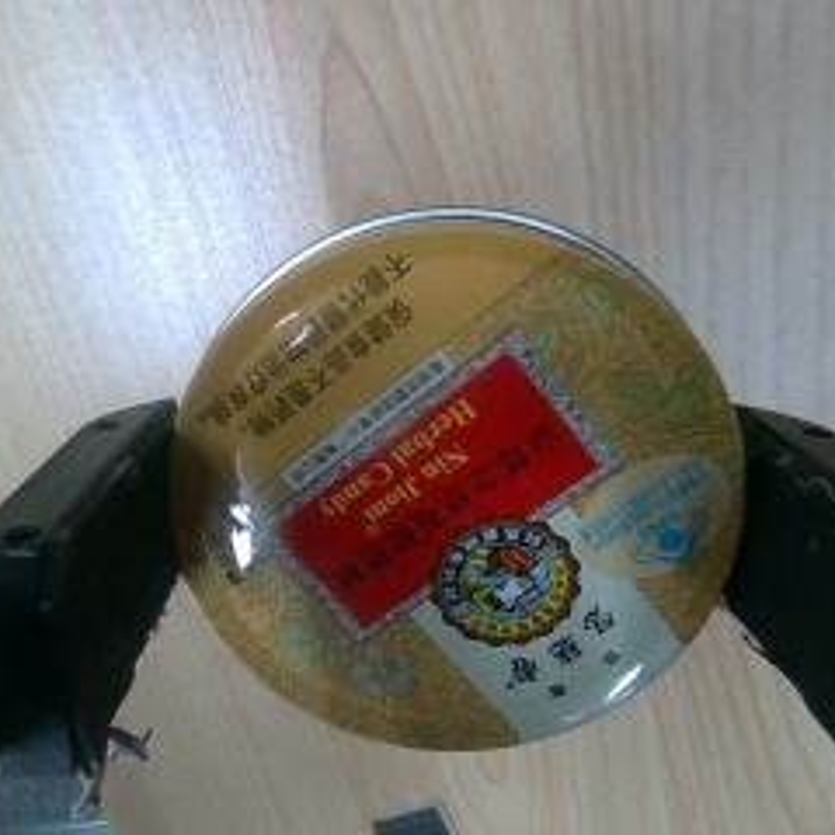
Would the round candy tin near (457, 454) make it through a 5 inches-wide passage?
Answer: yes
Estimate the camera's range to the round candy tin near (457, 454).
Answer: around 8 centimeters
